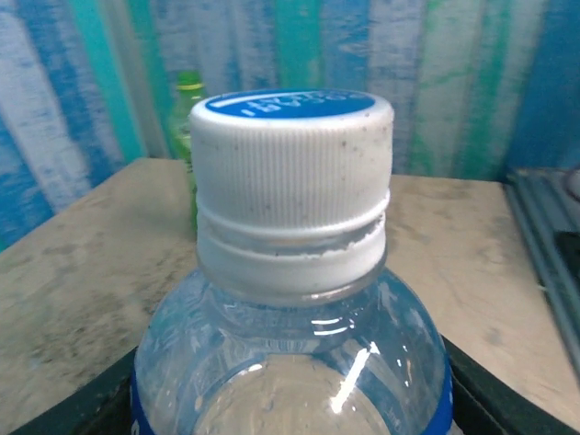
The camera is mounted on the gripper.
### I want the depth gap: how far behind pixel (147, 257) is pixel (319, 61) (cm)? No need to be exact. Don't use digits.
Fourteen centimetres.

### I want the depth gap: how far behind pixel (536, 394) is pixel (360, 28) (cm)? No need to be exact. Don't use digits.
Twenty-eight centimetres.

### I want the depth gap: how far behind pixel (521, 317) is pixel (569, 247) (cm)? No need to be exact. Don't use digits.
Eight centimetres.

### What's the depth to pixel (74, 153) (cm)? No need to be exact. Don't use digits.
Sixty-four centimetres.

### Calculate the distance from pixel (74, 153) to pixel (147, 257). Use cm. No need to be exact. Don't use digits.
Thirty centimetres.

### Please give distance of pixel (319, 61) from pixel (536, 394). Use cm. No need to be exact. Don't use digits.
Fifty-six centimetres.

